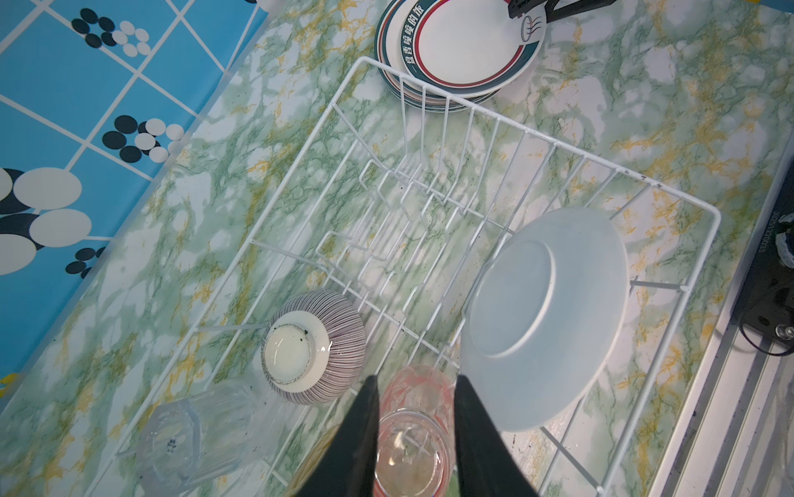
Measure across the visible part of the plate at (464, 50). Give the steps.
Real size ≈ 17.9 cm
Opposite edges: (400, 48), (538, 48)
Size in the image = 538 − 400 = 138 px
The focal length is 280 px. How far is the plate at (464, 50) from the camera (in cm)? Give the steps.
Depth = focal length × real size / size in the image = 280 × 17.9 / 138 = 36.3 cm
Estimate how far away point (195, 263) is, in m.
0.387
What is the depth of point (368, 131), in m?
0.392
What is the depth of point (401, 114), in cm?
39.0
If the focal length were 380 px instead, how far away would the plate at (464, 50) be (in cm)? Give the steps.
Depth = focal length × real size / size in the image = 380 × 17.9 / 138 = 49.3 cm
